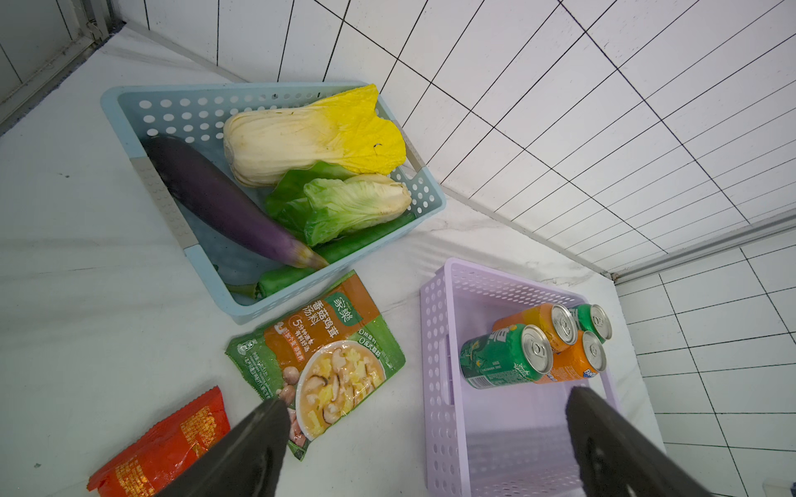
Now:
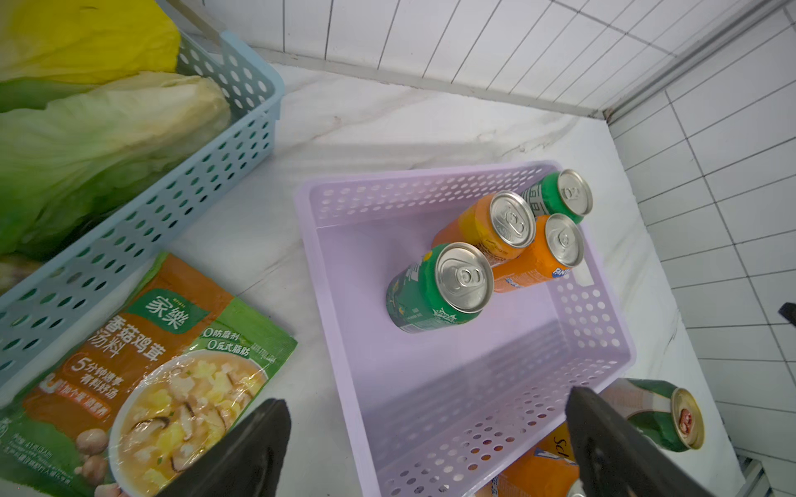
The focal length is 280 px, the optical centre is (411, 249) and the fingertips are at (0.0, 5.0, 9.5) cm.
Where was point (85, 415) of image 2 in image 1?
[292, 356]
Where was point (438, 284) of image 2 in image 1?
[522, 346]
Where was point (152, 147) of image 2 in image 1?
[385, 215]
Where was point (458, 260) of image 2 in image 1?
[533, 336]
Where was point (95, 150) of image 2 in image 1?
[369, 210]
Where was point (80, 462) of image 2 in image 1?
[281, 386]
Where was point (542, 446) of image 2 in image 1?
out of view
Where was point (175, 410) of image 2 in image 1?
[331, 376]
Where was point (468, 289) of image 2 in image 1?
[538, 357]
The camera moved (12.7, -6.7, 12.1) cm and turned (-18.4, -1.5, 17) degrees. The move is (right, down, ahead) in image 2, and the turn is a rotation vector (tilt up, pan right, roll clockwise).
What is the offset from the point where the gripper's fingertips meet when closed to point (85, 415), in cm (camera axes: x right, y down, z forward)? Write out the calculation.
In image 1: (292, 356)
Lens distortion: small
Corrected for the turn = (292, 356) rotated by (18.4, 1.5, -17) degrees = (330, 288)
Parallax in x = 330 − 85 = 245 px
Pixels from centre = 330 − 411 = -81 px
Depth = (focal length × move right − pixels from centre × move ahead) ÷ parallax = (280 × 12.7 − (-81) × 12.1) ÷ 245 = (3556 − (-980.1)) ÷ 245 = 4536.1 ÷ 245 = 18.5 cm
Right of the camera ≈ -21.7 cm
Down from the camera ≈ 10.3 cm
From the fingertips = (right, down, depth) − fingertips = (-21.7, 10.3, 18.5) − (0.0, 5.0, 9.5) = (-21.7, 5.3, 9.0) cm
Would closing now pinch that exact spot? no
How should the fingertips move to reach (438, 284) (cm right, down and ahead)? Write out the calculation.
In image 1: (522, 346)
Lens distortion: small
Corrected for the turn = (522, 346) rotated by (18.4, 1.5, -17) degrees = (536, 218)
Parallax in x = 536 − 438 = 98 px
Pixels from centre = 536 − 411 = 125 px
Depth = (focal length × move right − pixels from centre × move ahead) ÷ parallax = (280 × 12.7 − 125 × 12.1) ÷ 98 = (3556 − 1512.5) ÷ 98 = 2043.5 ÷ 98 = 20.9 cm
Right of the camera = (x − centre x) × depth ÷ focal length = (438 − 411) × 20.9 ÷ 280 = 2.0 cm
Down from the camera = (y − centre y) × depth ÷ focal length = (284 − 249) × 20.9 ÷ 280 = 2.6 cm
From the fingertips = (right, down, depth) − fingertips = (2.0, 2.6, 20.9) − (0.0, 5.0, 9.5) = (2.0, -2.4, 11.4) cm
Would closing now pinch that exact spot? no
